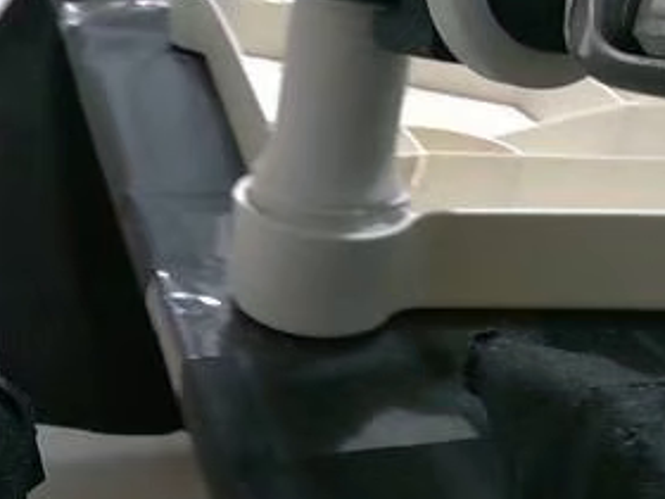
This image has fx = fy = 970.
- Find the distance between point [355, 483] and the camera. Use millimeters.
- Around 231 mm.
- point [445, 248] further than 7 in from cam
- Yes.
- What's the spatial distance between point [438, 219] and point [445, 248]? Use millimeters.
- Around 9 mm.
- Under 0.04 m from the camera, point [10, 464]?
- No.
